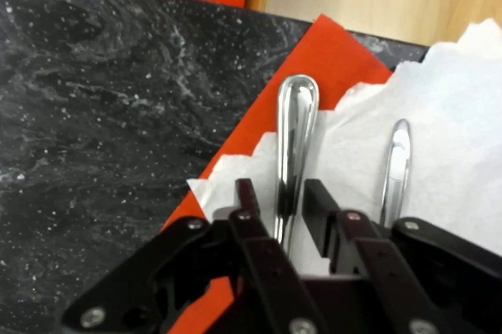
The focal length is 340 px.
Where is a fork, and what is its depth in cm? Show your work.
Pixel: (396, 171)
Edge pixels: (386, 172), (408, 175)
Size in the image = √((408 - 386)² + (175 - 172)²) = 22 px
Physical size ≈ 1.3 cm
Distance = focal length · physical size / size in the image = 340 · 1.3 / 22 = 20.1 cm
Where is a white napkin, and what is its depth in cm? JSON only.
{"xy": [453, 116], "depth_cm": 18.8}
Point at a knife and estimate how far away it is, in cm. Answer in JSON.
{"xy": [291, 148], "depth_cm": 17.4}
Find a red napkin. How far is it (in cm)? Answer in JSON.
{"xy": [335, 60], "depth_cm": 18.1}
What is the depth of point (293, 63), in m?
0.179
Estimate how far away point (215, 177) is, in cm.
17.8
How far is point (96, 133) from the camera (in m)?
0.172
